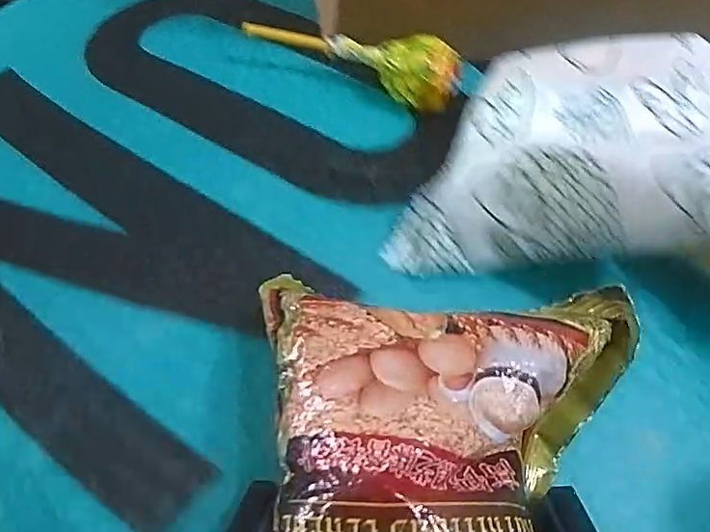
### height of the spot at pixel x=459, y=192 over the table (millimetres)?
22 mm

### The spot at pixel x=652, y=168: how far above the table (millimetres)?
48 mm

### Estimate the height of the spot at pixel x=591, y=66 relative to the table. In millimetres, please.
48 mm

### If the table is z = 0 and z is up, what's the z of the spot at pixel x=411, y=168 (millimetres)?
0 mm

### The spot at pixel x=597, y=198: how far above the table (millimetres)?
37 mm

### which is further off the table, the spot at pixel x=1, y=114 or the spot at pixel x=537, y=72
the spot at pixel x=537, y=72

